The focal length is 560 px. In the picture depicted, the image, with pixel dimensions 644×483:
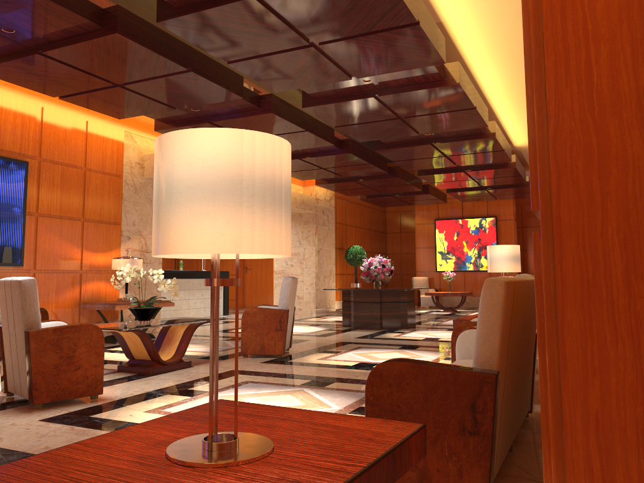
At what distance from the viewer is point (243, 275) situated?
18000 mm

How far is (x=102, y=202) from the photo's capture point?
29.4ft

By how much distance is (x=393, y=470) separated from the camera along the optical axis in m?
1.32

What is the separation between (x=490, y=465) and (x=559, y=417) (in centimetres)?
113

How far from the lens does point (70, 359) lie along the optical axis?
4219 mm

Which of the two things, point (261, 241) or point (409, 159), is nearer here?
point (261, 241)

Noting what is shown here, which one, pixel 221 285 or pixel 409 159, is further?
pixel 409 159

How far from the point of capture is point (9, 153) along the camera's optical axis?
7594 mm

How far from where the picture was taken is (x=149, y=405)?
4.16 m

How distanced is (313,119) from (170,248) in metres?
8.09

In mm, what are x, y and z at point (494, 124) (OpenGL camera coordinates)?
(2904, 1604, -9409)

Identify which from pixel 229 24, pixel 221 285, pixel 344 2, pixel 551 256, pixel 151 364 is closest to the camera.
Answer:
pixel 551 256

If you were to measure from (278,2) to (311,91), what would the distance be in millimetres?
2573

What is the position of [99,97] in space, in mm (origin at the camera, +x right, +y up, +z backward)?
(-2874, 1570, -7205)

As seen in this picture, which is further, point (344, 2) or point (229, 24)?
point (229, 24)

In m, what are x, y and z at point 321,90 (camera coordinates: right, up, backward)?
(0.00, 1.68, -7.28)

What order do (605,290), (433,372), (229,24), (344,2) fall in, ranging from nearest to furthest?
1. (605,290)
2. (433,372)
3. (344,2)
4. (229,24)

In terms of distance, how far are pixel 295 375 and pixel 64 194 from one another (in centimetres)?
500

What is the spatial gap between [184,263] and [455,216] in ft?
30.0

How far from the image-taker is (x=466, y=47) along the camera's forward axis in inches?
311

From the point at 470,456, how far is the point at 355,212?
655 inches

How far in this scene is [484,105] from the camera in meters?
8.46

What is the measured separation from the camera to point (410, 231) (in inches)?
835
